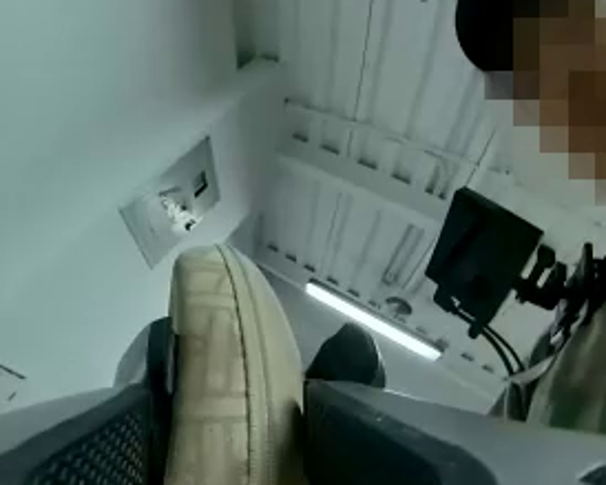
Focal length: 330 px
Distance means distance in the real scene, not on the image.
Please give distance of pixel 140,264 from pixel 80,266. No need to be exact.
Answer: Approx. 0.3 meters.
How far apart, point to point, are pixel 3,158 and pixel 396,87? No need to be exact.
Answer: Approx. 1.8 meters.
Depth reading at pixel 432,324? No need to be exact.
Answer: Approx. 3.0 meters.
